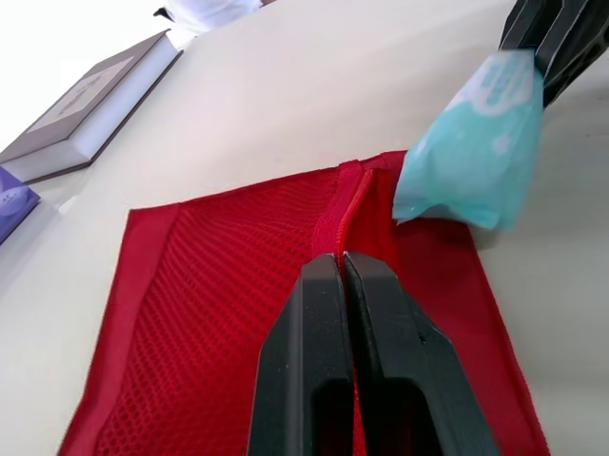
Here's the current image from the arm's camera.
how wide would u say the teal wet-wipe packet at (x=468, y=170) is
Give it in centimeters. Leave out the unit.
3.7
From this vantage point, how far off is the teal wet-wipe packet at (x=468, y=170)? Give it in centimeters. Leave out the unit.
12.6
